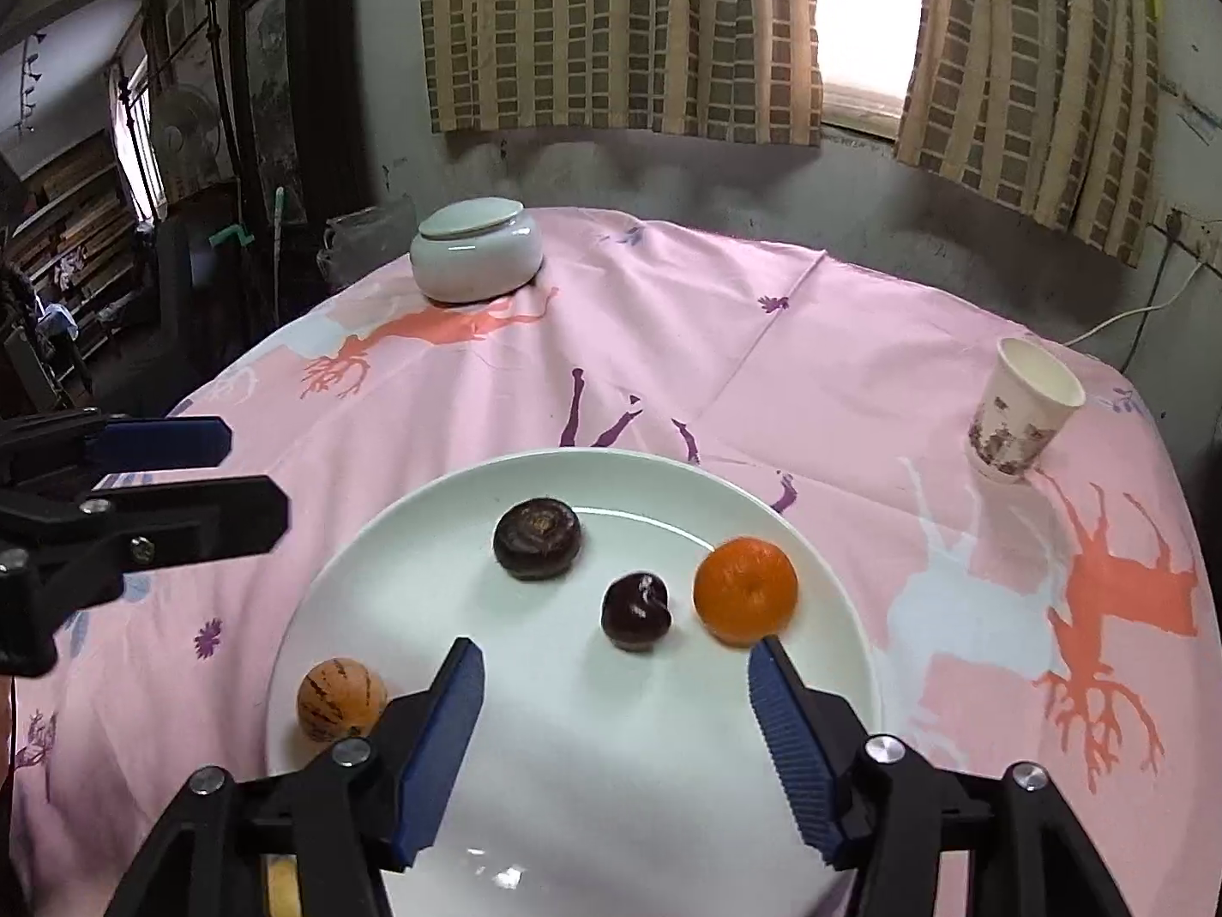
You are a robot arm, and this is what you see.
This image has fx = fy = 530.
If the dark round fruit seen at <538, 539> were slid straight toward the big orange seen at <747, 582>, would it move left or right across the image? Right
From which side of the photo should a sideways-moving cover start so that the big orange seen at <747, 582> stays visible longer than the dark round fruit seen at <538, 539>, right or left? Left
